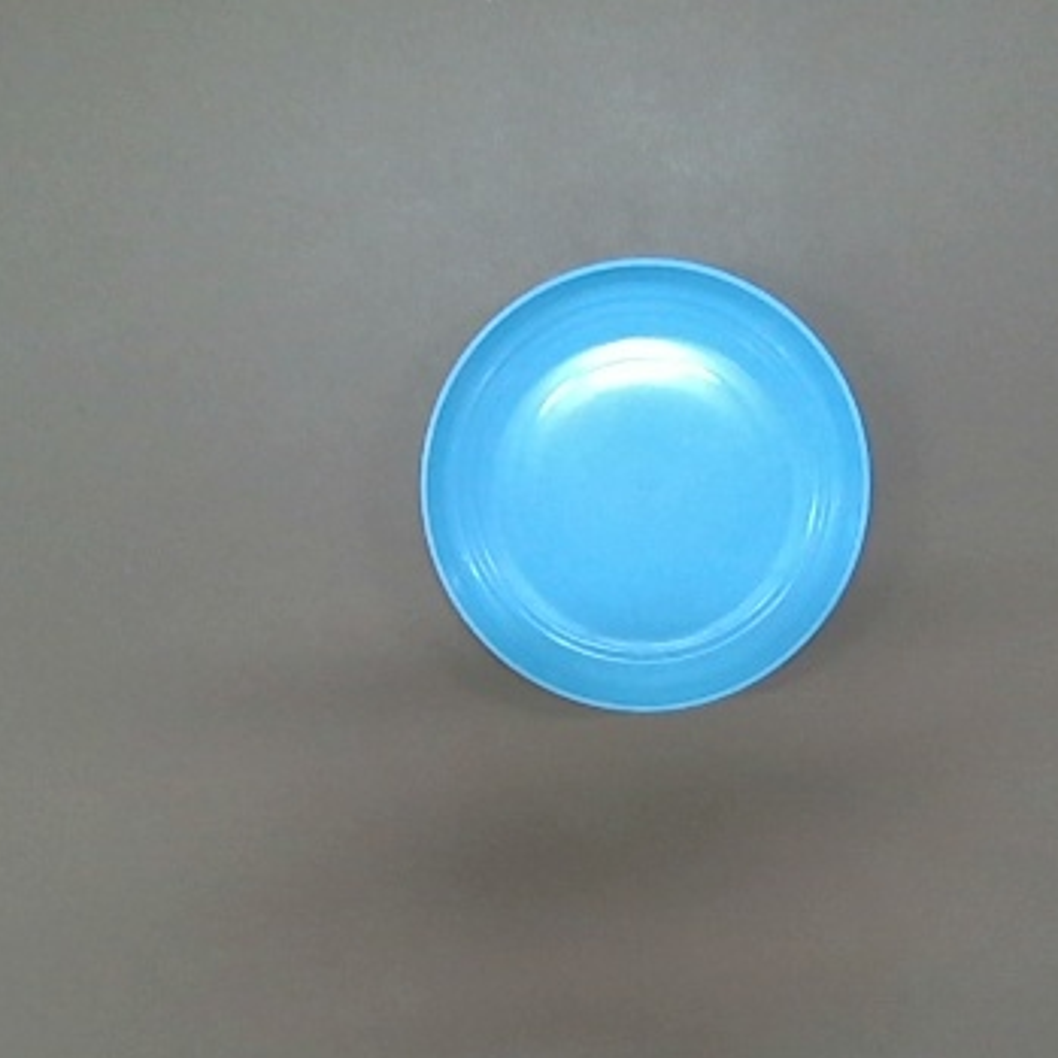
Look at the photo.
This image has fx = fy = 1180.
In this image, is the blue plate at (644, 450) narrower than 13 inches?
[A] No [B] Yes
B

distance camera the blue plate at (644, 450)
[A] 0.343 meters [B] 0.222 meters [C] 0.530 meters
C

